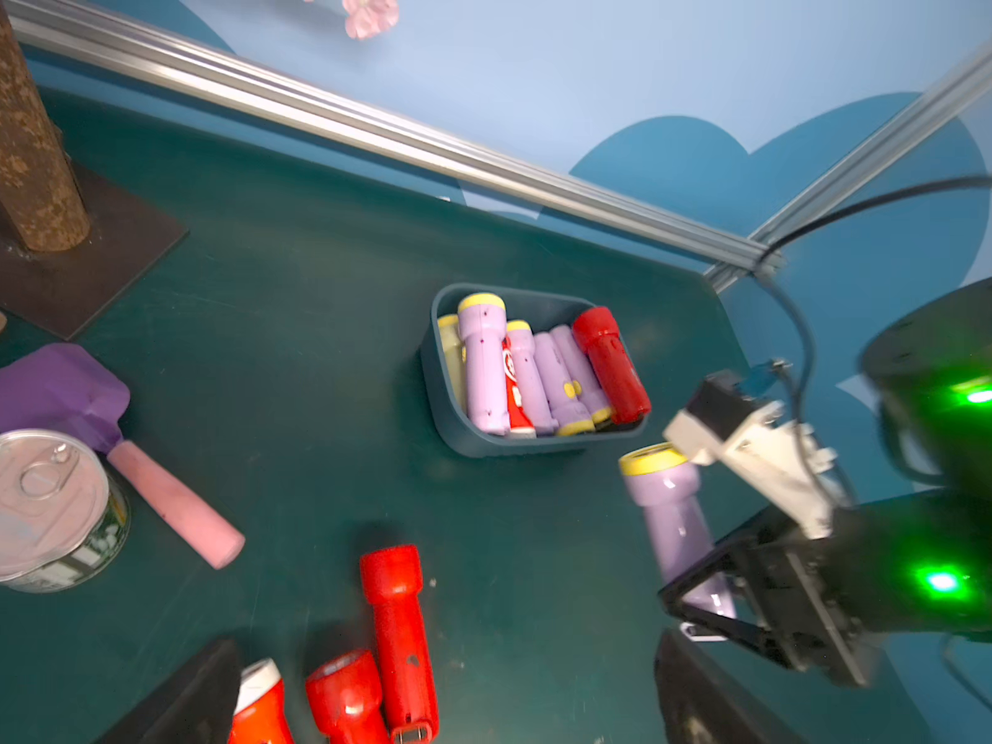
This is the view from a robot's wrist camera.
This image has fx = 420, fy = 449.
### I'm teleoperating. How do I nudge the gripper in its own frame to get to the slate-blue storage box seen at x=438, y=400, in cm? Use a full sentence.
The fingertips will meet the slate-blue storage box seen at x=438, y=400 after a gripper-frame move of 0.8 cm to the left, 9.1 cm down and 28.1 cm forward.

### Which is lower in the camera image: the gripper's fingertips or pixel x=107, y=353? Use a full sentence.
In the camera image, the gripper's fingertips appear lower than pixel x=107, y=353.

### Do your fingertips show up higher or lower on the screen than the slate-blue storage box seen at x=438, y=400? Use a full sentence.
The fingertips are lower in the 2D image.

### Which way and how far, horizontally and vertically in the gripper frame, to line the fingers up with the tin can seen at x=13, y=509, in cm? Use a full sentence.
The in-plane displacement from the gripper axis to the tin can seen at x=13, y=509 amounts to 22.9 cm to the left and 6.1 cm down.

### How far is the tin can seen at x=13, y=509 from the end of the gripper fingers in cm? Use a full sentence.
The tin can seen at x=13, y=509 is located 26.0 cm from the end effector's fingertips.

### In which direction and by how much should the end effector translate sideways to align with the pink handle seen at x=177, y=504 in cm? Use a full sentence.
The lateral shift required before the jaws line up with the pink handle seen at x=177, y=504 is 17.9 cm to the left.

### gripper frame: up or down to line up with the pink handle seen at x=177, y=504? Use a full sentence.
In the end effector's frame, the vertical direction toward the pink handle seen at x=177, y=504 is down.

